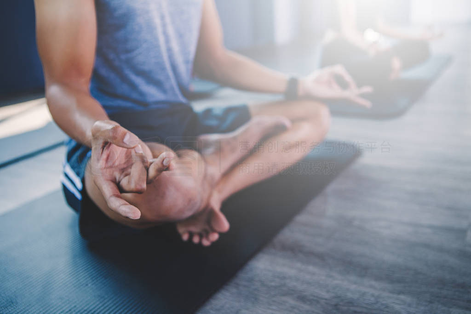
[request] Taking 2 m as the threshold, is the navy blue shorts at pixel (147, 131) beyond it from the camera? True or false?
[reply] false
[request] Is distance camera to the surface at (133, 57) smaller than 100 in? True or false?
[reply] true
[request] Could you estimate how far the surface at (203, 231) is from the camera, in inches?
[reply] about 42 in
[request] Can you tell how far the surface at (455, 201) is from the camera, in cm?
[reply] about 116 cm
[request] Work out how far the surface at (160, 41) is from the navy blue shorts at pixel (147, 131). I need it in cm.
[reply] about 21 cm
